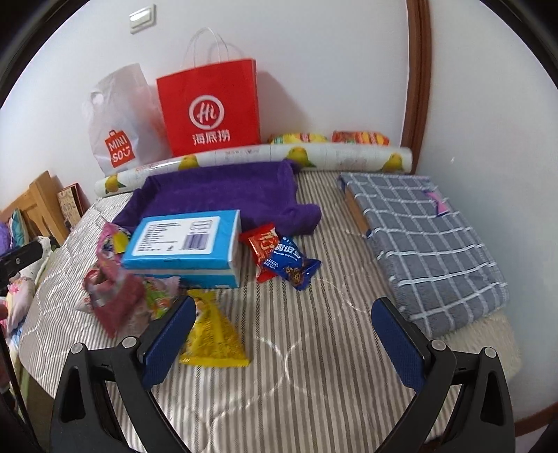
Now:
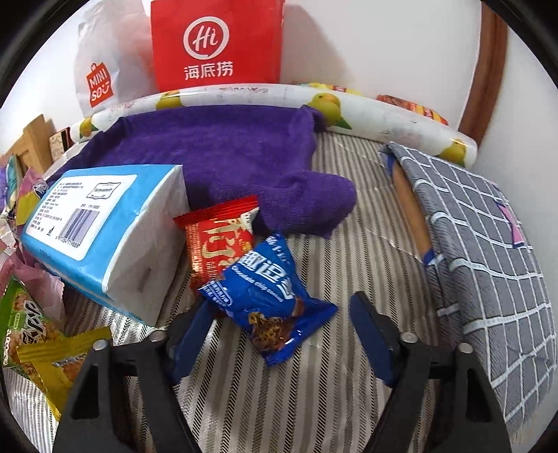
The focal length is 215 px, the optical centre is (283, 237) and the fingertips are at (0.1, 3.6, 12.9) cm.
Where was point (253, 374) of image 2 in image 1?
[292, 296]
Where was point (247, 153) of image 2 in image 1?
[257, 197]
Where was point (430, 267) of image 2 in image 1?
[369, 238]
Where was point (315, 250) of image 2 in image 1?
[306, 241]
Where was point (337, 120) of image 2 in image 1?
[306, 163]
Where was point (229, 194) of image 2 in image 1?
[259, 222]
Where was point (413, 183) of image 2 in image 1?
[354, 196]
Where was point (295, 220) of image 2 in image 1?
[295, 228]
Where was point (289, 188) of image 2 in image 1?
[289, 214]
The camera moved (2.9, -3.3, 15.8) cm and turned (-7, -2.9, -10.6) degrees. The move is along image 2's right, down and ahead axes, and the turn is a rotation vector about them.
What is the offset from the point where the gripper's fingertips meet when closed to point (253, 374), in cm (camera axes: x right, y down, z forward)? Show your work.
Same point in image 1: (292, 296)
Lens distortion: too large to triangulate
Estimated depth ≈ 9.8 cm
Right of the camera ≈ -1.6 cm
Down from the camera ≈ 7.4 cm
Offset = (right, down, depth) - fingertips = (-1.6, 7.4, 9.8) - (0.1, 3.6, 12.9) = (-1.7, 3.8, -3.1) cm
Would closing now pinch that exact spot? no
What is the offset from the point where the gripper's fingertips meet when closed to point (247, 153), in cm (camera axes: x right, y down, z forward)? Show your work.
Same point in image 1: (257, 197)
Lens distortion: small
Corrected for the turn = (257, 197) rotated by (7, 2.9, 10.6) degrees = (278, 166)
Parallax in x = 278 - 247 = 31 px
Pixels from centre = 278 - 283 = -5 px
Depth = (focal length * move right - pixels from centre * move ahead) / parallax = (215 * 2.9 - (-5) * 15.8) / 31 = (623.5 - (-79)) / 31 = 702.5 / 31 = 22.7 cm
Right of the camera ≈ -4.0 cm
Down from the camera ≈ -9.4 cm
Offset = (right, down, depth) - fingertips = (-4.0, -9.4, 22.7) - (0.1, 3.6, 12.9) = (-4.1, -13.0, 9.8) cm
Would closing now pinch that exact spot? no
